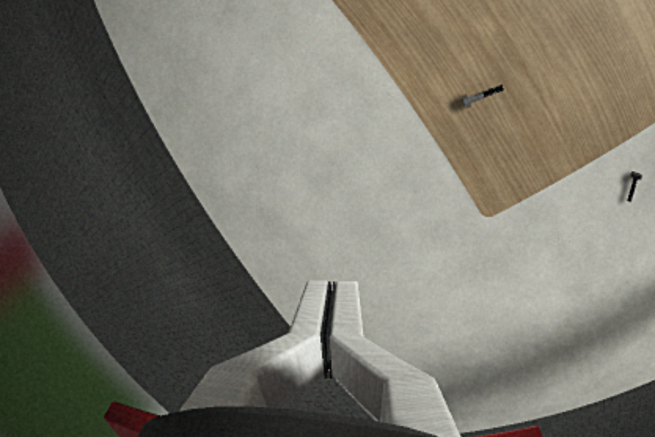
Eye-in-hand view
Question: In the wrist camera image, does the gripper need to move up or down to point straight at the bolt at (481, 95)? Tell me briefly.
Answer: Up in the wrist-cam view.

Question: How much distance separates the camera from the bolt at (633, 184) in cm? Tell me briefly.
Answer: Roughly 24.7cm from the viewpoint.

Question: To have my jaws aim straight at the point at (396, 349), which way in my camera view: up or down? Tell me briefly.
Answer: Camera frame says down.

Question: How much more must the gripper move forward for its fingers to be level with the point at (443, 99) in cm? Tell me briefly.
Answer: 19.5cm.

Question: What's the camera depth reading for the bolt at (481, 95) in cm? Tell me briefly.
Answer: That's 25.6cm.

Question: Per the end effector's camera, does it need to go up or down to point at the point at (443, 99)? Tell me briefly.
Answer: Up.

